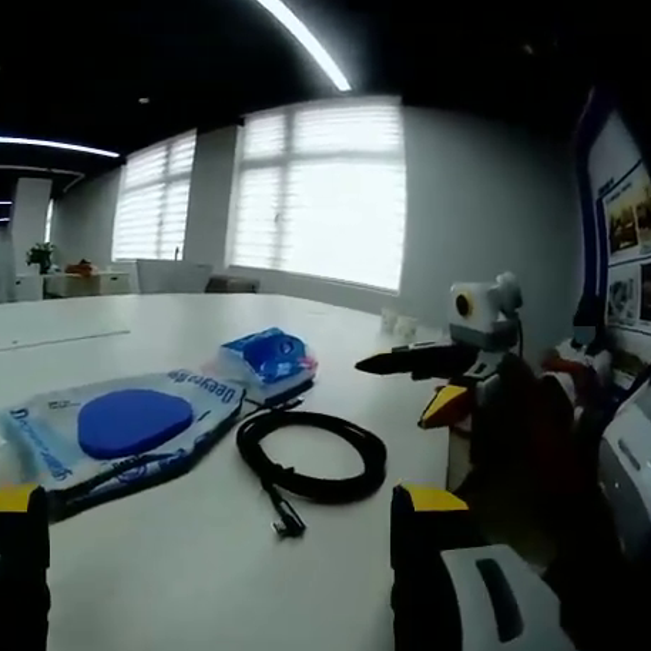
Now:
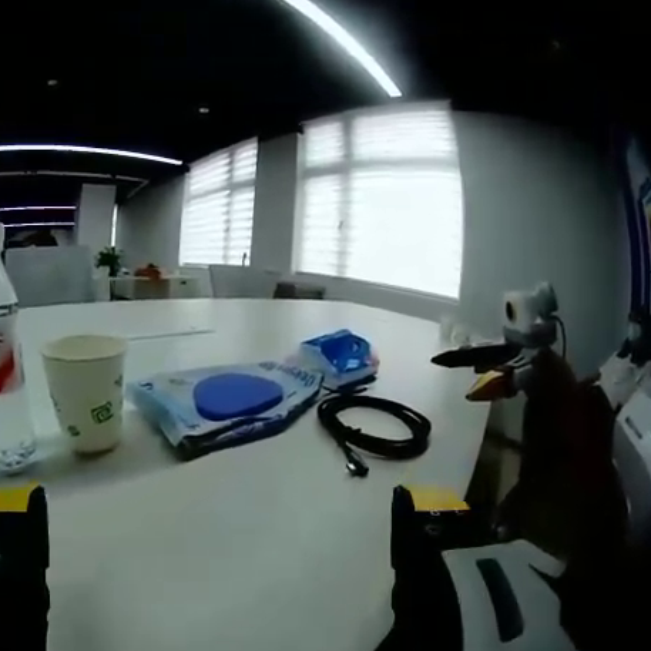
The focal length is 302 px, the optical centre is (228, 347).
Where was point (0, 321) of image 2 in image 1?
moved
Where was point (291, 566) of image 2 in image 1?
out of view
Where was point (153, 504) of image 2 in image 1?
out of view
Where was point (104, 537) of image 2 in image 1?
out of view
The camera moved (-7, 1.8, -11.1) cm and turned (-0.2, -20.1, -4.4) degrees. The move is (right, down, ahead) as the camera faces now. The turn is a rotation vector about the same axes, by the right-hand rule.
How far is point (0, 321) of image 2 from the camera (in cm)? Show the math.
Same point in image 1: it moved, so can't triangulate
Depth ≈ 14.7 cm
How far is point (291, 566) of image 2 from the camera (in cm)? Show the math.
Same point in image 1: out of view, so can't triangulate
Depth ≈ 12.3 cm
